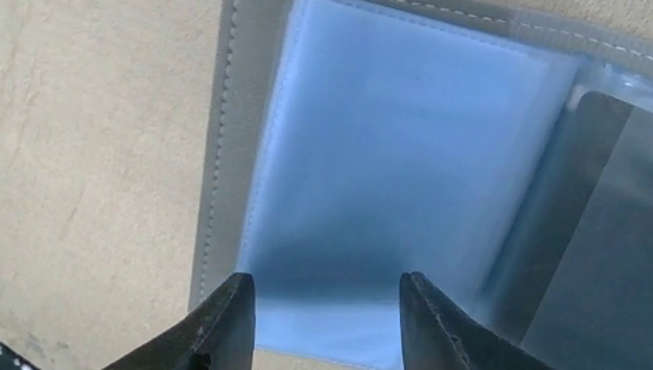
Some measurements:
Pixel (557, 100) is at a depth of 5.2 inches.
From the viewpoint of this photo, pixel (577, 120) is 5.3 inches away.
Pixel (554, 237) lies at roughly 5.7 inches from the camera.
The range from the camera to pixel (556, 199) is 5.6 inches.
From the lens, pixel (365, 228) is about 5.7 inches away.
